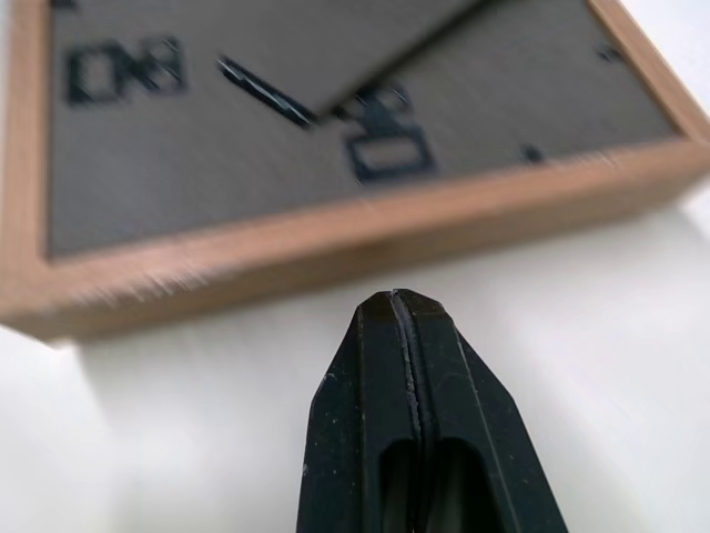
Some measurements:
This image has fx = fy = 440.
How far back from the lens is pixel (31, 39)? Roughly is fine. 12 centimeters
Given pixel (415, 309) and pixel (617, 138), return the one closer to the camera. Pixel (415, 309)
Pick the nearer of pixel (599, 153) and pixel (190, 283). Pixel (190, 283)
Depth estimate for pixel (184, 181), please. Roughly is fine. 10 centimeters
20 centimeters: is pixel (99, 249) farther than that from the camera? No
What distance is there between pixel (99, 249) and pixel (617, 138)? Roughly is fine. 13 centimeters
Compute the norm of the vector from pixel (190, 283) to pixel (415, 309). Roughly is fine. 5 centimeters
